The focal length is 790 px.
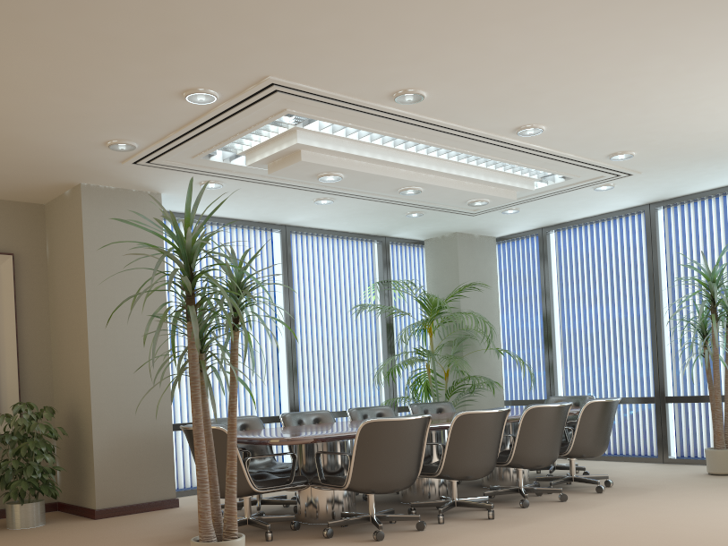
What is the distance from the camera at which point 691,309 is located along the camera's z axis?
906 cm

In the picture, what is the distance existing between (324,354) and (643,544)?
5518mm

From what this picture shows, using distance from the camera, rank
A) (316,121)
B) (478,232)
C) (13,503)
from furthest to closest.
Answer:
1. (478,232)
2. (13,503)
3. (316,121)

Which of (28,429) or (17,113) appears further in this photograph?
(28,429)

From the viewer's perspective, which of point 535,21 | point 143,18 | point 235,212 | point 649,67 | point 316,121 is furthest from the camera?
point 235,212

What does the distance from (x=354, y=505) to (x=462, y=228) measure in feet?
16.3

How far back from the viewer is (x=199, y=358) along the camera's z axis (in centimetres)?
373

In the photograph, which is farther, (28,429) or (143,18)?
(28,429)

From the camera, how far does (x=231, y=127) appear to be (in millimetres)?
6036

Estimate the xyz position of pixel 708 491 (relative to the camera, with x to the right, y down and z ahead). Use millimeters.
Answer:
(3023, 1909, 6761)

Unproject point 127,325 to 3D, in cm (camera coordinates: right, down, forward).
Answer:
(-221, 49, 734)

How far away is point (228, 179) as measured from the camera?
7381mm

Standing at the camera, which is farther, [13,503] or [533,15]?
[13,503]

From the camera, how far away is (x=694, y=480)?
7527 millimetres

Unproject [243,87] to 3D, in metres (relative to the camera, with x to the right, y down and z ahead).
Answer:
(-0.78, -1.18, 5.29)

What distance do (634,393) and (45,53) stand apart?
24.6 feet

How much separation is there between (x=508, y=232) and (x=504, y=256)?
535mm

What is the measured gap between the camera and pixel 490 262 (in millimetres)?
10934

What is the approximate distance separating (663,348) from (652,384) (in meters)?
0.47

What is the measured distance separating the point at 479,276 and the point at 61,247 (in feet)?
17.9

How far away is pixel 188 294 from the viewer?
11.7 feet

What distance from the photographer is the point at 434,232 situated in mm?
10502

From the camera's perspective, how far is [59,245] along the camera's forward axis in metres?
7.65
